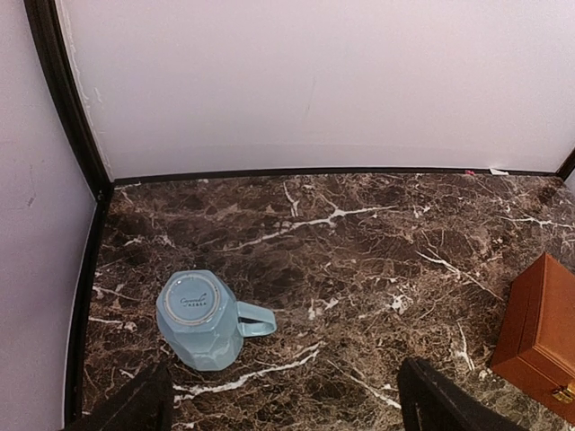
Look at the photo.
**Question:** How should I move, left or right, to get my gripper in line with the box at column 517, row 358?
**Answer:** Pretty sure it's right.

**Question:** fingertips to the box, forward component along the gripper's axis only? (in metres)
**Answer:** 0.114 m more.

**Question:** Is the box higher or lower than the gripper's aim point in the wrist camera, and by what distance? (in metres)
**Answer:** It's 0.179 m down.

